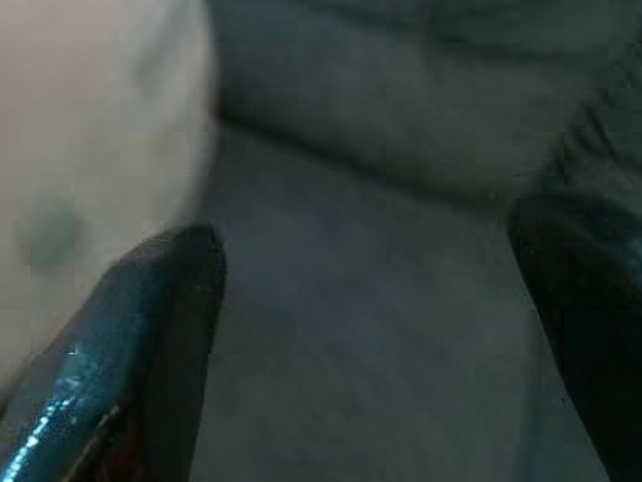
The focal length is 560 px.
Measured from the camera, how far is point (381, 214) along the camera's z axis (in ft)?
1.543

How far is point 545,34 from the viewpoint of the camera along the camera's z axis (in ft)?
1.371

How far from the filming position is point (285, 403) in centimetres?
35.5

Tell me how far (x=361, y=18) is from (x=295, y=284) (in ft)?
0.682

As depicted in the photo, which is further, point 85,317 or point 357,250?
point 357,250

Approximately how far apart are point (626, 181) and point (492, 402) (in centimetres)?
21.6

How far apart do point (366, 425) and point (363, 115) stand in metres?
0.244

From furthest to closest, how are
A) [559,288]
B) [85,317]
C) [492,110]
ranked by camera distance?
[492,110]
[559,288]
[85,317]

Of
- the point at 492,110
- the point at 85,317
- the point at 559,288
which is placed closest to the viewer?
the point at 85,317

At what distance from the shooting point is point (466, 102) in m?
0.452

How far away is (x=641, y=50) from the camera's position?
41.9 cm

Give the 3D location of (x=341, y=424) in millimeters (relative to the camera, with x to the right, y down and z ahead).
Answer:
(13, 117, 359)

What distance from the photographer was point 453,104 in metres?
0.453

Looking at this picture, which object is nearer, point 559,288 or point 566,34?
point 559,288

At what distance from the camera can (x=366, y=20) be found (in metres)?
0.422

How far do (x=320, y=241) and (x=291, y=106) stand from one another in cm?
11.9

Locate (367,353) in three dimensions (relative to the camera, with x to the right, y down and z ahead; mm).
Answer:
(32, 78, 392)

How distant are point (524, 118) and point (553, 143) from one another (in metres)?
0.037

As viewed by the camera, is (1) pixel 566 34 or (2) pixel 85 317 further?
(1) pixel 566 34

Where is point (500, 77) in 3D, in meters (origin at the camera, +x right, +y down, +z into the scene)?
(0.141, -0.130, 0.440)

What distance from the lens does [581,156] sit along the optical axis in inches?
18.54

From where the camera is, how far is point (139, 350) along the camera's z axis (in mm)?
59
